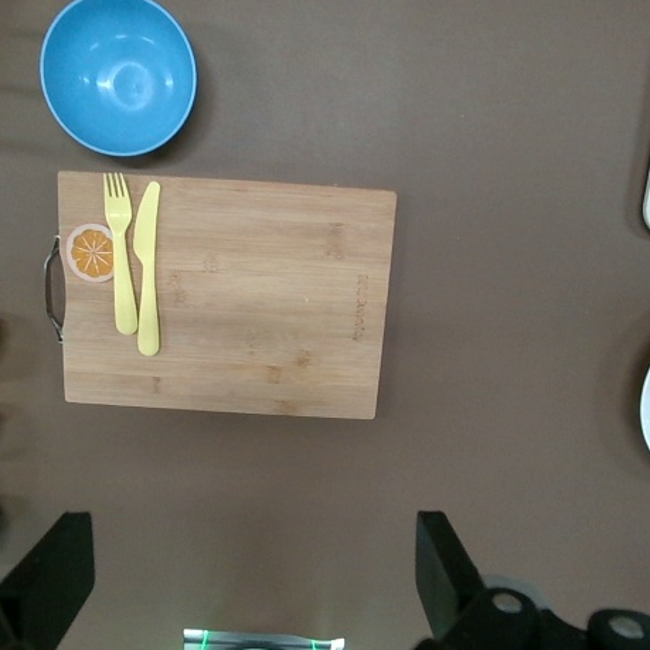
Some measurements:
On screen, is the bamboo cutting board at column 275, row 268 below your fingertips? No.
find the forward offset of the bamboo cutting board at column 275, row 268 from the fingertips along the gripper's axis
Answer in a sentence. The axial distance from the jaws to the bamboo cutting board at column 275, row 268 is 39.2 cm.
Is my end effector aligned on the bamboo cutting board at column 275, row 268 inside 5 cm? No
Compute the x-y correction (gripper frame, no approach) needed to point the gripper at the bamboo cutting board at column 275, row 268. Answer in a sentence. The alignment correction needed for the bamboo cutting board at column 275, row 268 in the tool frame is 0.5 cm to the left and 7.6 cm up.
